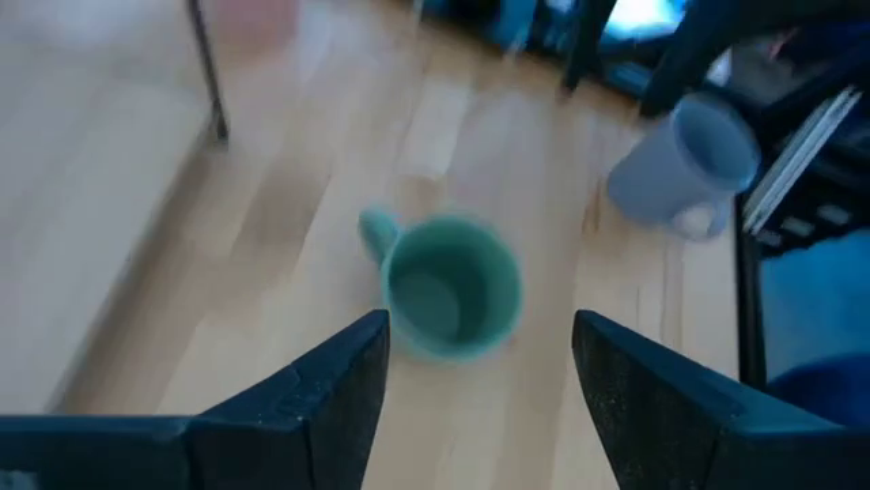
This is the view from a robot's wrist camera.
Prompt: Suppose the gripper extends 0.091 metres forward. Do the fingertips end up beyond the point level with the green mug near (451,285)?
1: No
2: Yes
Response: 1

Prompt: Without moving the handle near (378,223), would the gripper need to be moved left to get in line with it?
1: Yes
2: No
Response: 1

Prompt: Camera directions only: what left/right, up/down and forward/back move takes the green mug near (451,285) to the handle near (378,223)?
1: left: 0.05 metres, down: 0.04 metres, back: 0.07 metres
2: right: 0.05 metres, down: 0.04 metres, back: 0.07 metres
3: left: 0.05 metres, up: 0.04 metres, back: 0.07 metres
4: right: 0.05 metres, up: 0.04 metres, back: 0.07 metres
Response: 3

